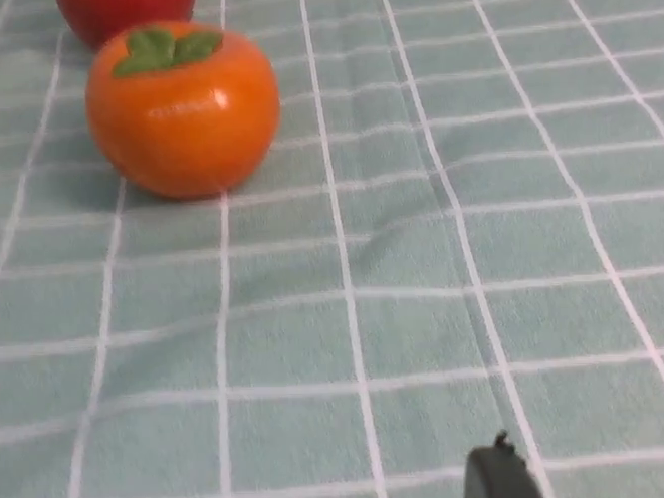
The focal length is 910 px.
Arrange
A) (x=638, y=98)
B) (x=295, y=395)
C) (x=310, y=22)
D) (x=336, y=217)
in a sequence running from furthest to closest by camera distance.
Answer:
1. (x=310, y=22)
2. (x=638, y=98)
3. (x=336, y=217)
4. (x=295, y=395)

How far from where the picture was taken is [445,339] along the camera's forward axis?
0.322 metres

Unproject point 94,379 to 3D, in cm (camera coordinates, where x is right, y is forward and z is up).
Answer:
(-8.7, 32.5, -4.8)

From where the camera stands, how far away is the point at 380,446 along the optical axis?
0.288m

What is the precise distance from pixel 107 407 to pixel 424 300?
0.396ft

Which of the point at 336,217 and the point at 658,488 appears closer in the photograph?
the point at 658,488

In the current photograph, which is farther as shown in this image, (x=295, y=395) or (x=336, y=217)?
(x=336, y=217)

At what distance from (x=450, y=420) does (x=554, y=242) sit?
9.8 centimetres

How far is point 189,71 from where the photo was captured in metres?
0.373

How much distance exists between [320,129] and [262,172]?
0.042 m

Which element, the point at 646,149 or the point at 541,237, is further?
the point at 646,149

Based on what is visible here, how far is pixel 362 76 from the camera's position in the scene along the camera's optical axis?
47.7 centimetres

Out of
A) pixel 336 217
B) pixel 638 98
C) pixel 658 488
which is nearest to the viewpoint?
pixel 658 488

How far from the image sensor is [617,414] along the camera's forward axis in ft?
0.955

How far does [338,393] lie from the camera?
0.307m

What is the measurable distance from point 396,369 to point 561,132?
16.0 centimetres

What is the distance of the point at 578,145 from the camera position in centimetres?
40.9

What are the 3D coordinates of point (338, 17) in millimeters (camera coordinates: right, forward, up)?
(3, 534, 133)

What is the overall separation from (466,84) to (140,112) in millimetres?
173

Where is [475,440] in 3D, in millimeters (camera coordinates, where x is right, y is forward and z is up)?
(45, 288, -60)

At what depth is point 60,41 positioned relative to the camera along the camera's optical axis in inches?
21.32

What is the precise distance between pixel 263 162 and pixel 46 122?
0.127 meters

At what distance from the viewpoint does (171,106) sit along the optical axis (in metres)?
0.367
